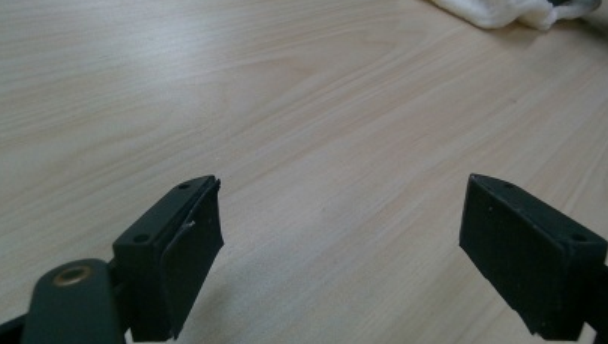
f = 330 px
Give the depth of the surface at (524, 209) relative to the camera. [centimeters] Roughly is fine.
roughly 7 cm
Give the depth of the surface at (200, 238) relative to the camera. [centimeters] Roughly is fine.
roughly 8 cm
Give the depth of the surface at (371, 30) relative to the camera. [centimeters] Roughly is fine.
roughly 25 cm
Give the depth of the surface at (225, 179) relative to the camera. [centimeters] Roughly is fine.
roughly 15 cm
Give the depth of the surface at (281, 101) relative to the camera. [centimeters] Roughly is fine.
roughly 19 cm
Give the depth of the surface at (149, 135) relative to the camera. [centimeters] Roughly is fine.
roughly 16 cm
